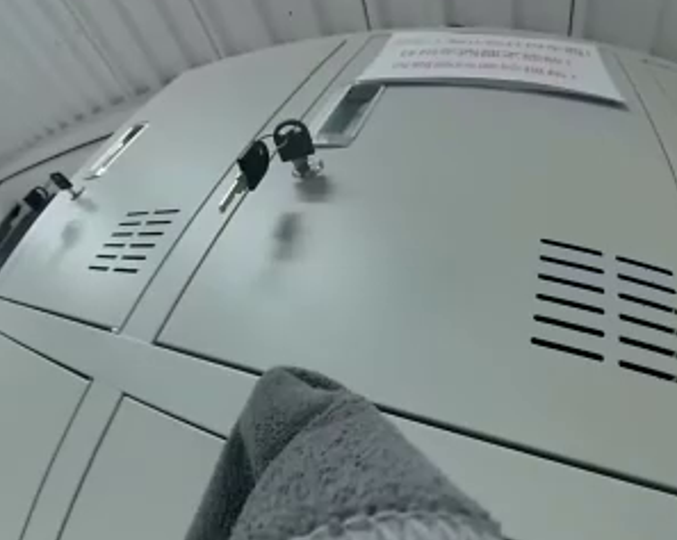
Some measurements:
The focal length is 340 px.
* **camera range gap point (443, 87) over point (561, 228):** 5 in.
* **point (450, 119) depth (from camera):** 9 in.
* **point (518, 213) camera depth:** 7 in.
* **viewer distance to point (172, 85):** 20 in.
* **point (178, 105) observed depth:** 16 in.
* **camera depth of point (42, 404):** 6 in.
